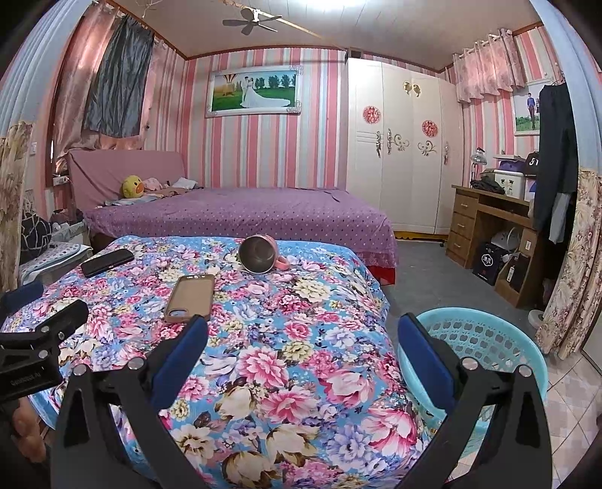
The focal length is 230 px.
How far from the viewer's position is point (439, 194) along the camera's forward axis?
2.417 m

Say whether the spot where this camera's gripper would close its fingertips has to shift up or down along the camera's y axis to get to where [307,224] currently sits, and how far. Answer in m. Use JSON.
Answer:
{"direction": "up", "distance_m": 0.147}

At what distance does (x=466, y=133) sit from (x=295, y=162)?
2.368 meters

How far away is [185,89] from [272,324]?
3.695 meters

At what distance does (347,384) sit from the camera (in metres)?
0.209

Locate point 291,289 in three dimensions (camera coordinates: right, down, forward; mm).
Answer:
(-18, 73, 401)

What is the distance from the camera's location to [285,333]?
28.8 cm

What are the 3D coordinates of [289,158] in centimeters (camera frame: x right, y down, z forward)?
(-16.3, -117.8, 291.8)

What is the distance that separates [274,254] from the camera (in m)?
0.455

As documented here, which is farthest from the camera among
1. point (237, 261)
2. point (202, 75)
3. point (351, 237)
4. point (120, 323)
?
point (202, 75)

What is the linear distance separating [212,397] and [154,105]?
316.1 cm

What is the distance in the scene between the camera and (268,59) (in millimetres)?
2432

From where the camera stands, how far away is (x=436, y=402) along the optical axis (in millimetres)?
61

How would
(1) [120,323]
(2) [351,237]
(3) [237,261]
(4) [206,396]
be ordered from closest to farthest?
(4) [206,396] → (1) [120,323] → (3) [237,261] → (2) [351,237]

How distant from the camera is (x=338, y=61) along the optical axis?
244.1cm

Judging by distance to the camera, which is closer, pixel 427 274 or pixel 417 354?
pixel 417 354

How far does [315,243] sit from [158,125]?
9.582 feet

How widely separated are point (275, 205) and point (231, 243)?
77.5cm

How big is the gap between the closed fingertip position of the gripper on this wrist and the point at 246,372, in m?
0.152

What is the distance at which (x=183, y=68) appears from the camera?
2357 mm

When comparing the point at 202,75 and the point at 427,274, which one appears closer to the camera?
the point at 427,274

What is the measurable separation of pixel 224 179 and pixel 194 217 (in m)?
2.061

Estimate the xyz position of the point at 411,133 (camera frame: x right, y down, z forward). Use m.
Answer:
(1.272, -1.312, 2.225)

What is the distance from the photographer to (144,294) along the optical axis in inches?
13.85

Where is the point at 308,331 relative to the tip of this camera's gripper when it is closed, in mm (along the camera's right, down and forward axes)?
(8, 75, 162)

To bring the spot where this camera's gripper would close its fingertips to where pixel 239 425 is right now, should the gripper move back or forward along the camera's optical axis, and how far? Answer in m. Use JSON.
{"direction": "forward", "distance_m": 0.031}
